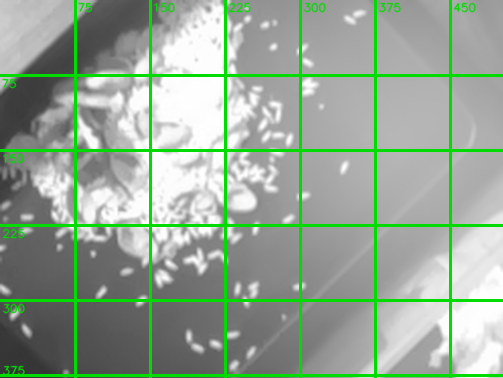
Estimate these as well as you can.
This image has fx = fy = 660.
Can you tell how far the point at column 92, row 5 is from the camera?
31.4 centimetres
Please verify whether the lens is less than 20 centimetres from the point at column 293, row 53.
nope
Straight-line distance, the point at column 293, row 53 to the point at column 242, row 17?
3.2 centimetres
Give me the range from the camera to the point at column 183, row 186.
34.9 centimetres
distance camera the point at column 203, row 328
35.9 centimetres
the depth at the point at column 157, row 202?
35.0 centimetres
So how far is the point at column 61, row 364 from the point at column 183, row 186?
11.3 centimetres
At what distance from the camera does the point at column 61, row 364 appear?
36.2 centimetres
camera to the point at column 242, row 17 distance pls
34.2 centimetres
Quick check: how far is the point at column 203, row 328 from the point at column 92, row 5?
17.1 centimetres
